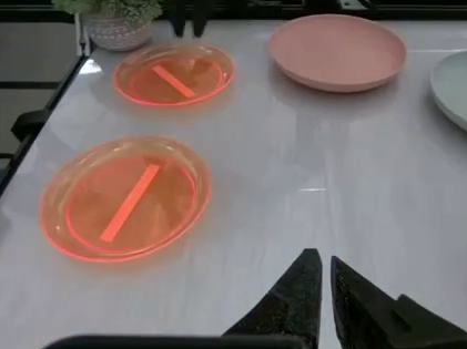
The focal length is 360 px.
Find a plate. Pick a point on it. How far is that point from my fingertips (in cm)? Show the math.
Where the fingertips would meet: at (321, 262), depth ~ 10.9 cm
Plate: at (335, 50), depth ~ 54.1 cm
Ahead = object depth - fingertip depth = 54.1 - 10.9 = 43.2 cm
Right of the fingertips ~ 6.4 cm
Down from the fingertips ~ -24.5 cm
Distance = sqrt(ahead**2 + right**2 + down**2) = sqrt(43.2**2 + 6.4**2 + (-24.5)**2) = 50.1 cm
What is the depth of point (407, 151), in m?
0.410
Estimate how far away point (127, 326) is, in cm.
27.9
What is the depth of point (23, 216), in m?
0.345
